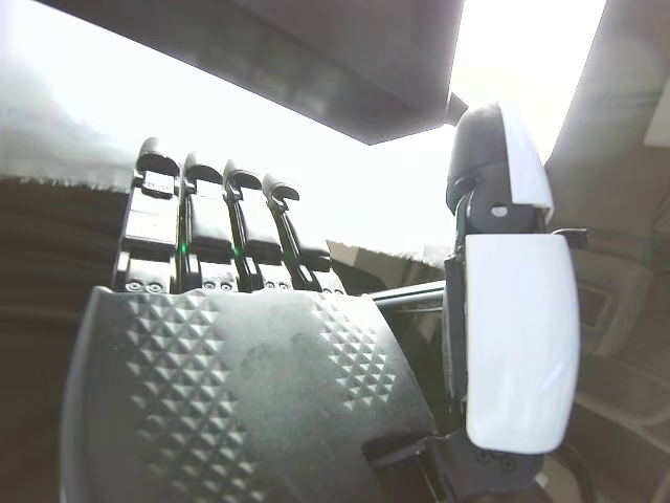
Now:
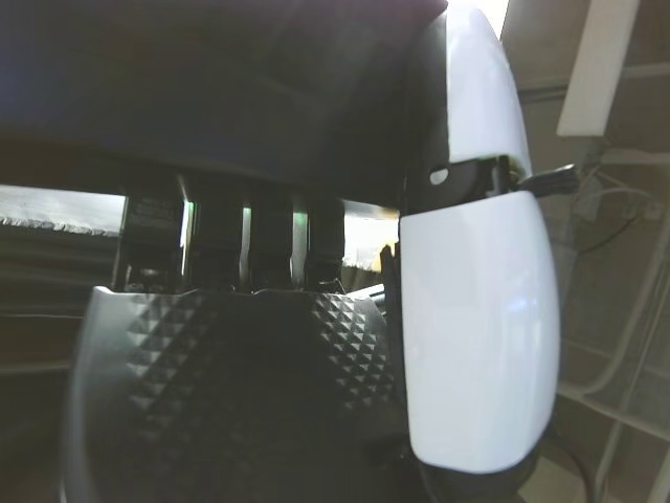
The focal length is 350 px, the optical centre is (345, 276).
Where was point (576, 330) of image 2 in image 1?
[640, 357]
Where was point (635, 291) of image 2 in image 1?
out of view
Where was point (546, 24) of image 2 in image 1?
[641, 29]
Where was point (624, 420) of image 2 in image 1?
out of view
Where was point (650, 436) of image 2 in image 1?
out of view
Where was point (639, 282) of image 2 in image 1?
out of view
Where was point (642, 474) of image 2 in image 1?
out of view
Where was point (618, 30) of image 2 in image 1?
out of view
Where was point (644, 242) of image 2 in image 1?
out of view
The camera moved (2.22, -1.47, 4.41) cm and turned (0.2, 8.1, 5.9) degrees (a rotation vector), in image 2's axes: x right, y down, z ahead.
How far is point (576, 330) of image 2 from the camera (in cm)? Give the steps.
In image 1: (640, 357)
Lens distortion: too large to triangulate
Estimated depth ≈ 172.5 cm
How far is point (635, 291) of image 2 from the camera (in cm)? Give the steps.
In image 1: out of view, so can't triangulate
Estimated depth ≈ 175.1 cm
